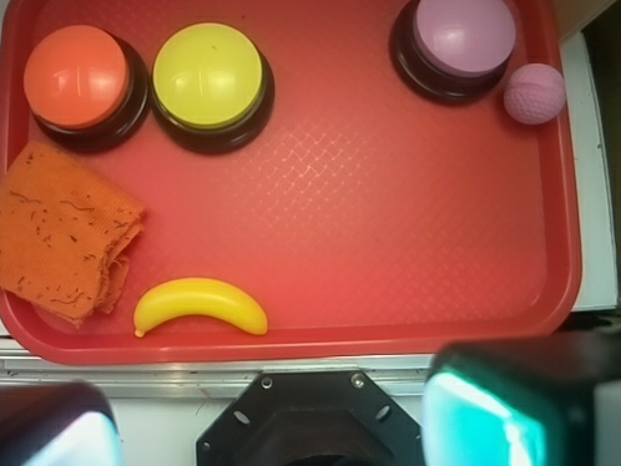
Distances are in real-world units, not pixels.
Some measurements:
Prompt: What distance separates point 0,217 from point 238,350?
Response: About 6.7 inches

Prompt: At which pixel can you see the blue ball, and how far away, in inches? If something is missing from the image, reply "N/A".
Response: N/A

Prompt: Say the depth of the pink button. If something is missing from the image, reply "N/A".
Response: About 10.9 inches

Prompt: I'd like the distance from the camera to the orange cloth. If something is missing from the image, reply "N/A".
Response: About 9.3 inches

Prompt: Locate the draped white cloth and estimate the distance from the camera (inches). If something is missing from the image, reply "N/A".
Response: N/A

